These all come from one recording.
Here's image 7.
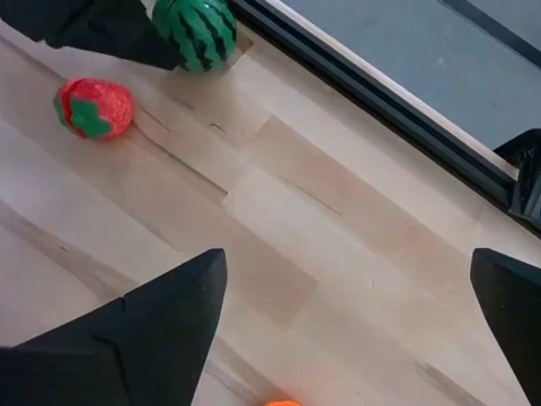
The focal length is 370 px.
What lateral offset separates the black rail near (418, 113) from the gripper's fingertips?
7 centimetres to the right
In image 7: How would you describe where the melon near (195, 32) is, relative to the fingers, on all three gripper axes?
10 centimetres to the left, 8 centimetres up, 19 centimetres forward
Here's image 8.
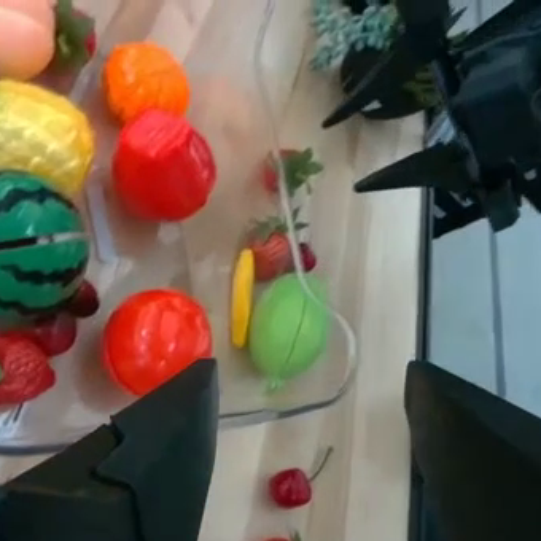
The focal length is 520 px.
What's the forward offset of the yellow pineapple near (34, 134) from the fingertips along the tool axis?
about 14 centimetres
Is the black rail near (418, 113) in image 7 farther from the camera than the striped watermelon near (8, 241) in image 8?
yes
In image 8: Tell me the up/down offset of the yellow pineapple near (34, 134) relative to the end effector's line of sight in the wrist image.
4 centimetres up
